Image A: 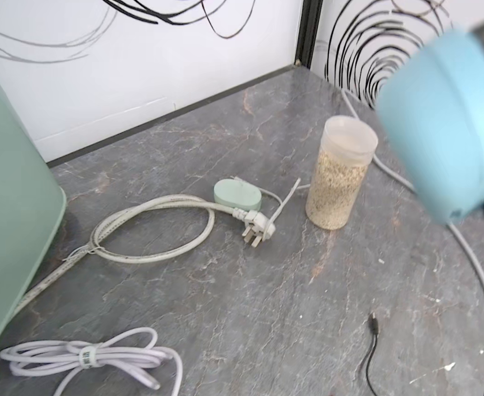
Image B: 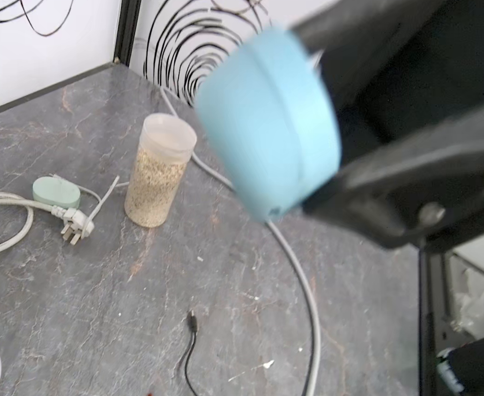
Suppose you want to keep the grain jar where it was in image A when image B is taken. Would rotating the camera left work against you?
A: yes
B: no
B

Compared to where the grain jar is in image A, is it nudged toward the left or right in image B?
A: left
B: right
A

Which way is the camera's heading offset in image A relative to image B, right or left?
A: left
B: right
A

